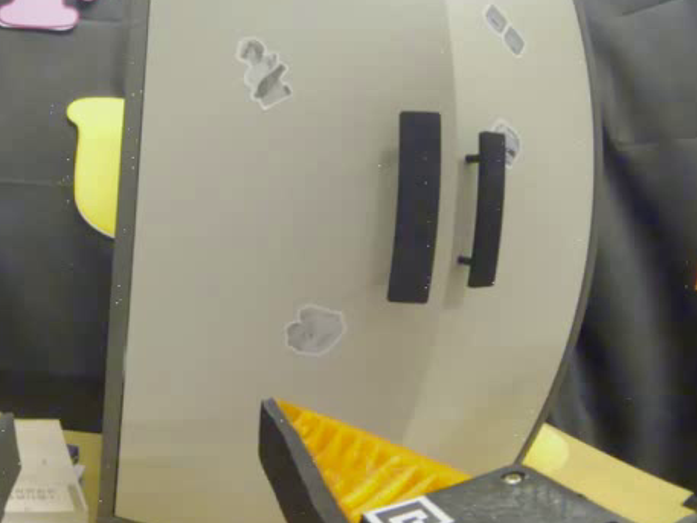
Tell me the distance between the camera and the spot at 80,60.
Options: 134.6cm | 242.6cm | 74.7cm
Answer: 74.7cm
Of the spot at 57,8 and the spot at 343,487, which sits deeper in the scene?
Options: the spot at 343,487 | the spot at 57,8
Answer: the spot at 57,8
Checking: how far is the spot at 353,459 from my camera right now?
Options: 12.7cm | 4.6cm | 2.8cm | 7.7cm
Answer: 12.7cm
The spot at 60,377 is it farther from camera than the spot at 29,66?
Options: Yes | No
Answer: Yes
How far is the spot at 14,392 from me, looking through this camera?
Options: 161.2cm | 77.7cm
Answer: 77.7cm
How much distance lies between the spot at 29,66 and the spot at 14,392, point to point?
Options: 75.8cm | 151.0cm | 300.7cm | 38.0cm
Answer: 75.8cm
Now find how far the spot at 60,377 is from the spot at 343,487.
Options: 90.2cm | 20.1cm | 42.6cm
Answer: 90.2cm
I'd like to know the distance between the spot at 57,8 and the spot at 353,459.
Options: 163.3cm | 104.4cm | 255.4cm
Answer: 104.4cm
